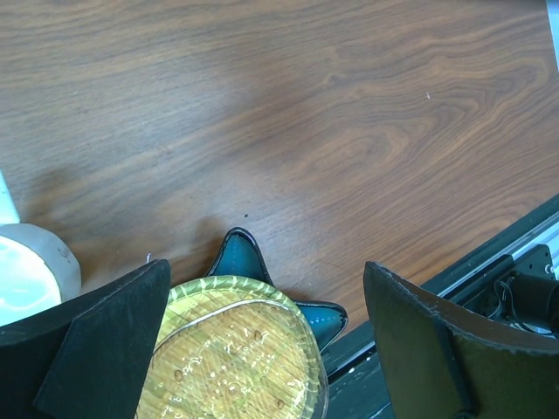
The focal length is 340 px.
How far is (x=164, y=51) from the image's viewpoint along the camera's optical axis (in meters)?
0.275

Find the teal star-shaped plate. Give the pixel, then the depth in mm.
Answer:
(237, 255), 264 mm

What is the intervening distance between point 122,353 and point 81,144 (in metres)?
0.205

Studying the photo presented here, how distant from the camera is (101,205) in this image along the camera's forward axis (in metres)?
0.259

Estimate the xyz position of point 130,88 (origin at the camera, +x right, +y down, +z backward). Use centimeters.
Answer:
(-12.2, -9.7, -26.5)

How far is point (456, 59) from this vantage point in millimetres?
418

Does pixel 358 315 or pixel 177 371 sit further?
pixel 358 315

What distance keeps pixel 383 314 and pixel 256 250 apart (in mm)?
162

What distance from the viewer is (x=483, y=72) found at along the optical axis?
0.439 metres

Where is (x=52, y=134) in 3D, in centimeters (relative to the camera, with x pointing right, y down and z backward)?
(-16.9, -5.6, -24.5)

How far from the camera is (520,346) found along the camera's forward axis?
0.200ft

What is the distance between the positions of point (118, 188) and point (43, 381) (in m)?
0.218

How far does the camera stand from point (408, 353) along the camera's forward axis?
97mm

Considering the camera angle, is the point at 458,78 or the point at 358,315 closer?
the point at 358,315

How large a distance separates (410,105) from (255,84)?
0.188 m

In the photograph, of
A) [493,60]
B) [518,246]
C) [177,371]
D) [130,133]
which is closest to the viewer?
[177,371]

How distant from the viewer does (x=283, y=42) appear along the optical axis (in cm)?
31.9

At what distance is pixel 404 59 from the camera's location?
383 millimetres
